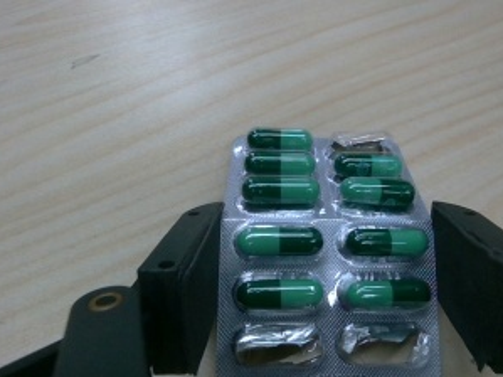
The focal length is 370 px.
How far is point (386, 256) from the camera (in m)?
0.09
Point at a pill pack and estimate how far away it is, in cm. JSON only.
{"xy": [328, 332], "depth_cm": 8.1}
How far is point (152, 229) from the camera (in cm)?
11.5
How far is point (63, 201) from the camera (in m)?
0.12
